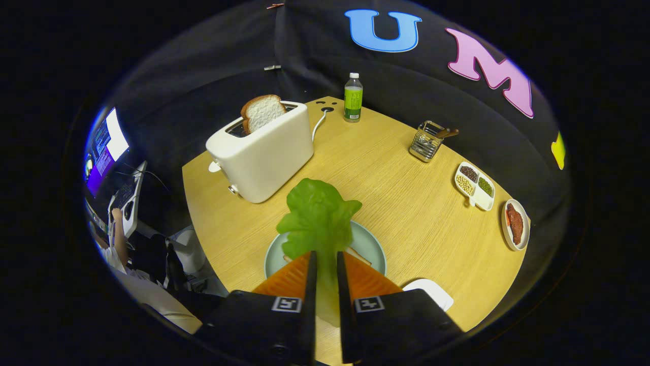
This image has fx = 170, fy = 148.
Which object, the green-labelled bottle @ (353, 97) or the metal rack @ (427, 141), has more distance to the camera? the green-labelled bottle
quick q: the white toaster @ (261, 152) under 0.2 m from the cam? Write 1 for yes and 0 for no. 0
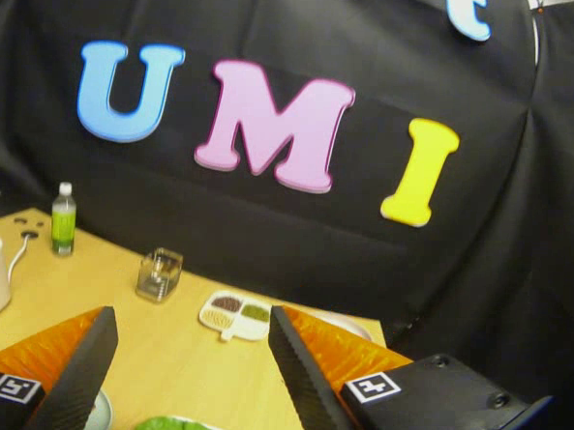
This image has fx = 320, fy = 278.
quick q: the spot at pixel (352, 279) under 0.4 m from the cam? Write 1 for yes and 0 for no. 0
